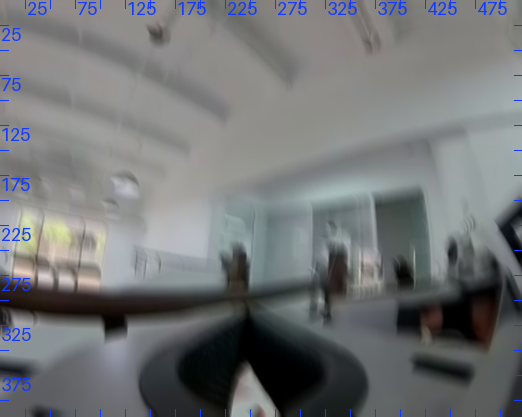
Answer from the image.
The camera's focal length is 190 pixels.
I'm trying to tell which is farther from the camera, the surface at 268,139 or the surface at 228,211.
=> The surface at 228,211
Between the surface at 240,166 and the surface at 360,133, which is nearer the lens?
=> The surface at 360,133
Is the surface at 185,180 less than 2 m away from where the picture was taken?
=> Nope
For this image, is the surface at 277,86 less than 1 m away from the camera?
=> Nope
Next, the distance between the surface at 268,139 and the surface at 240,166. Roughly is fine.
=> 0.6 m
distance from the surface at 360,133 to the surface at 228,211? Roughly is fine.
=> 3.1 m
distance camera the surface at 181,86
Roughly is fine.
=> 2.7 m
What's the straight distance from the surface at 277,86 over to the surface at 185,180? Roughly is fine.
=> 2.7 m
